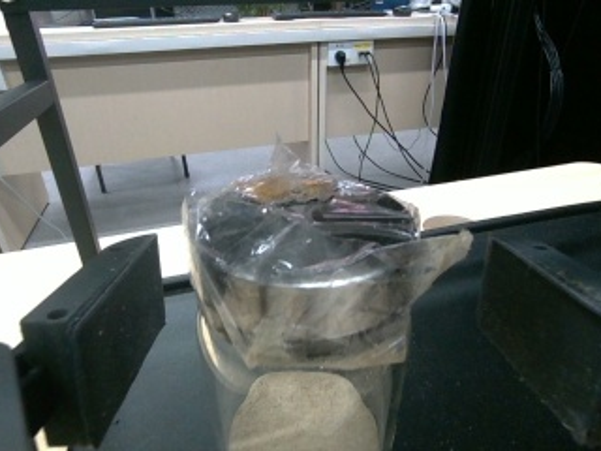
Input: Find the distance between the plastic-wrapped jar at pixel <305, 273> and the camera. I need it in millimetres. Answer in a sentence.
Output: From the lens, the plastic-wrapped jar at pixel <305, 273> is about 76 mm away.
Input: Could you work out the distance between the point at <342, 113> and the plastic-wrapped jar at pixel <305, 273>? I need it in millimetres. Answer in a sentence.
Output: Taking depth into account, the point at <342, 113> and the plastic-wrapped jar at pixel <305, 273> are 1586 mm apart.
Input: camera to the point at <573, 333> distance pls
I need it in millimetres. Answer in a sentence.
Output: The camera is separated from the point at <573, 333> by 71 mm.
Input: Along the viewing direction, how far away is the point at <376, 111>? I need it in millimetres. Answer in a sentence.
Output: Looking through the camera, the point at <376, 111> is about 1630 mm away.
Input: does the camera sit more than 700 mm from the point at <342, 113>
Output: Yes.
